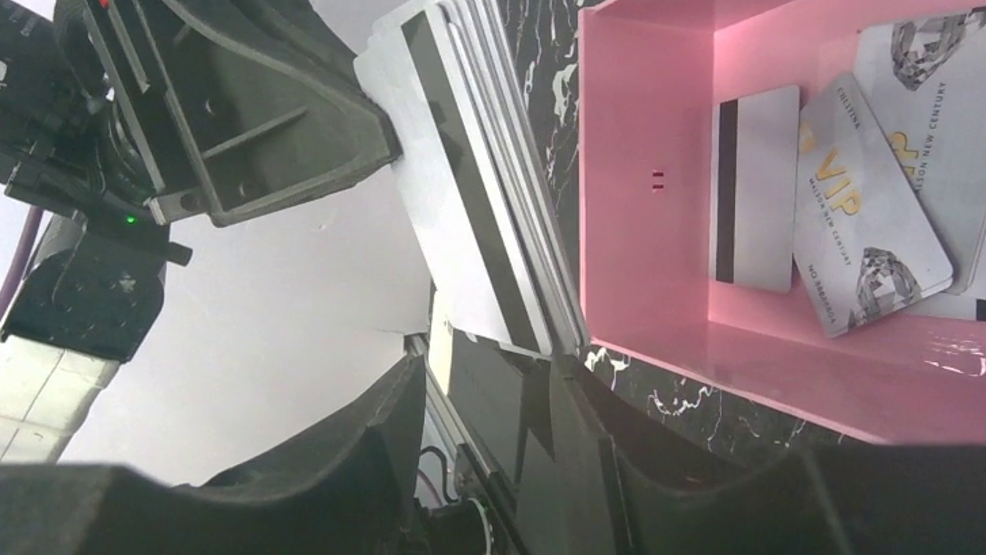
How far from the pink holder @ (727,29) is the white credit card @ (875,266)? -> roughly 13.2 cm
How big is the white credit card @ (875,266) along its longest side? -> roughly 8.2 cm
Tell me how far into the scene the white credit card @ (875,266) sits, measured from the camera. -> roughly 20.9 cm
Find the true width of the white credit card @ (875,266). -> roughly 4.5 cm
